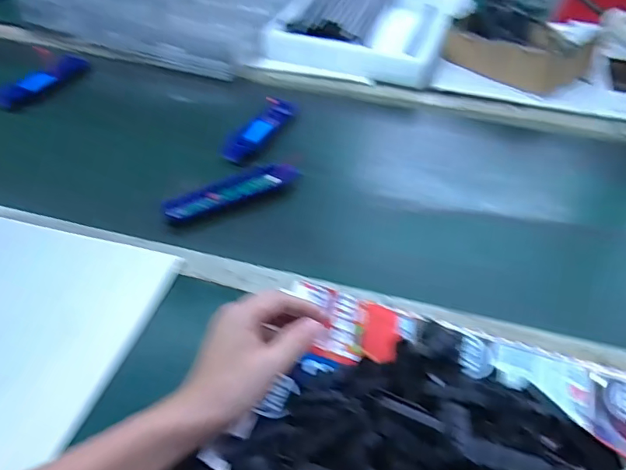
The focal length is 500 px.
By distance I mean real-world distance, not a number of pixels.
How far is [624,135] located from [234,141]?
0.57m

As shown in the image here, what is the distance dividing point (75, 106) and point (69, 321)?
0.37 m

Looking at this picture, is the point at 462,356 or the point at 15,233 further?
the point at 15,233

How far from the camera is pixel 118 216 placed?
81.9 centimetres

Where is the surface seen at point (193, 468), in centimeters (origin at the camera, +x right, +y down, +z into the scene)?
(-8.9, 17.3, 37.3)

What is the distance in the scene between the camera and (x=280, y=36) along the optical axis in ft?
2.90

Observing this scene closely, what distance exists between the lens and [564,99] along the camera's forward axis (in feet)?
2.67

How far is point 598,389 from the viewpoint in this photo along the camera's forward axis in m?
0.42

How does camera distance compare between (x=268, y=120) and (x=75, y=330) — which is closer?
(x=75, y=330)

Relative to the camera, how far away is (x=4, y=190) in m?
0.61

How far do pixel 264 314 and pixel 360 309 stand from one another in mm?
113

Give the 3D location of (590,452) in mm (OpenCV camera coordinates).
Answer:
(207, 163, 375)

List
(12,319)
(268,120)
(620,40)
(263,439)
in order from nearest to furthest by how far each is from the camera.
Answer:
(263,439)
(12,319)
(268,120)
(620,40)

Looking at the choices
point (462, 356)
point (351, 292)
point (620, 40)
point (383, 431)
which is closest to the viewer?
point (383, 431)

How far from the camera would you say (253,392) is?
0.36 meters

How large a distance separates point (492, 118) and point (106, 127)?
0.62 m

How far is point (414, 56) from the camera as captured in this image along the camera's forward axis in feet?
2.79

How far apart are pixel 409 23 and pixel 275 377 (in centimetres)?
81.4

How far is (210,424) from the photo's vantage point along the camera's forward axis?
0.35 m

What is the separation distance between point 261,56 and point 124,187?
0.32 metres

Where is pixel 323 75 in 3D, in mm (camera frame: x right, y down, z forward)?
(18, -270, 849)

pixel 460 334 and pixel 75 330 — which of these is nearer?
pixel 460 334

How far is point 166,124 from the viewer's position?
36.02 inches
